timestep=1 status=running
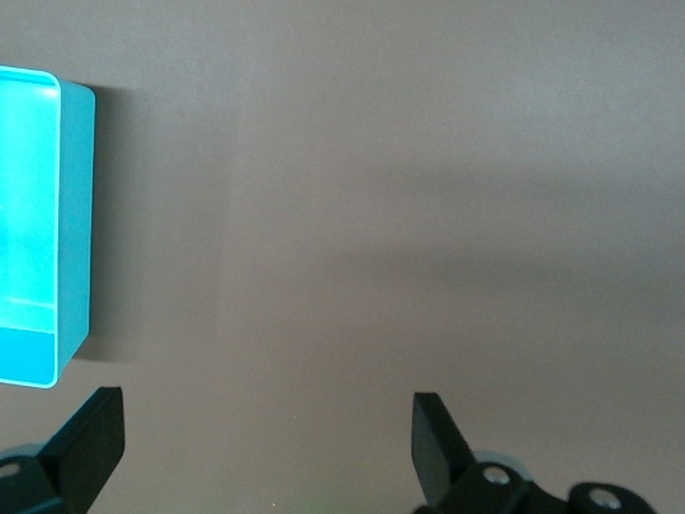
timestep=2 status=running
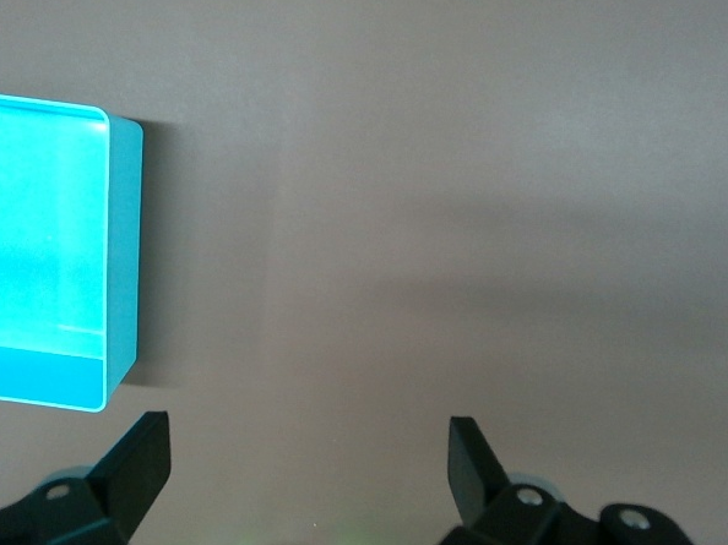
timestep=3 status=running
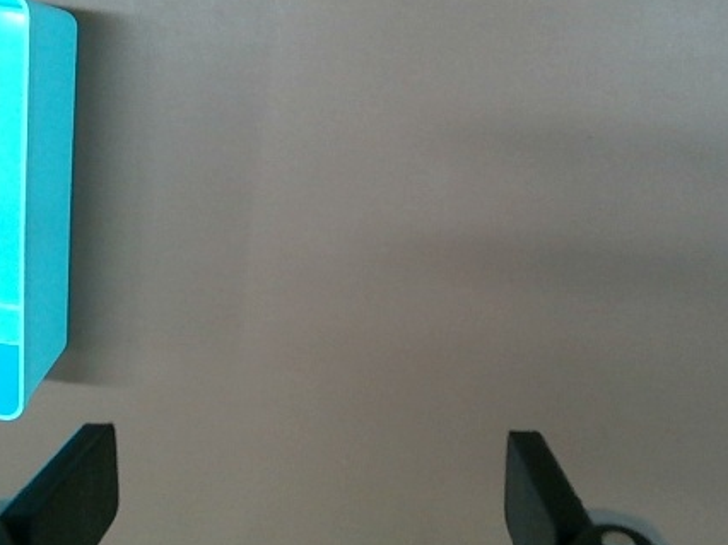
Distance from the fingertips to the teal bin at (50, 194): 16.9 inches.
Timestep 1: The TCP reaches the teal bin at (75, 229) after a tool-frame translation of 9.0 inches left, 1.4 inches up and 14.3 inches forward.
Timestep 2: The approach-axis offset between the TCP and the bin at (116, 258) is 13.4 inches.
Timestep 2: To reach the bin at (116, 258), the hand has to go left.
